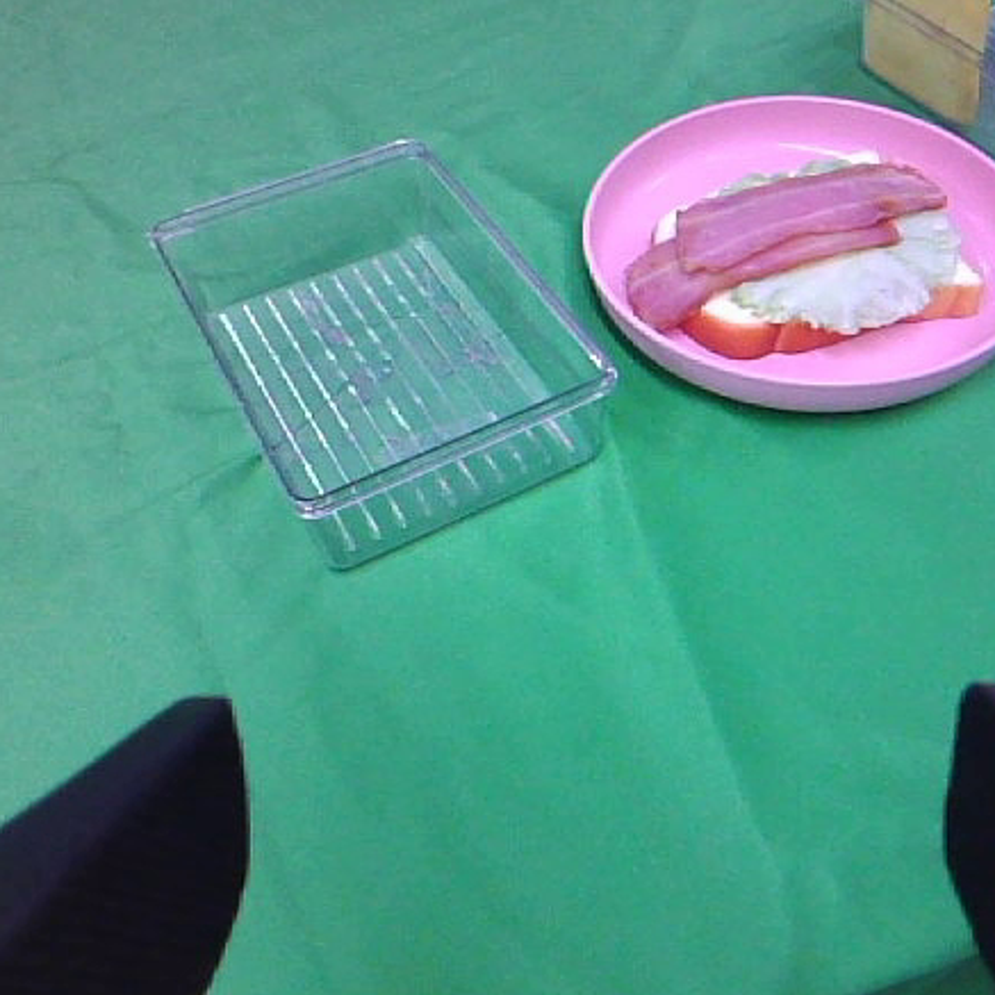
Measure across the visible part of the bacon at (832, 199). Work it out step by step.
Real span ≈ 12.5 cm
Edges: (676, 245), (921, 174)
Apparent span = √((921 - 676)² + (245 - 174)²) = 255 px
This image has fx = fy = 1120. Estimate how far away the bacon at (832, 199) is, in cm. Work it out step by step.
Depth = focal length · real span / apparent span = 1120 · 12.5 / 255 = 54.9 cm
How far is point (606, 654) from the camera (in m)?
0.410
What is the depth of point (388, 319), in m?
0.529
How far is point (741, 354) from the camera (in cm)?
50.0
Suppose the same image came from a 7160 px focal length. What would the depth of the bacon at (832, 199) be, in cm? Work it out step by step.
Depth = focal length · real span / apparent span = 7160 · 12.5 / 255 = 351.0 cm
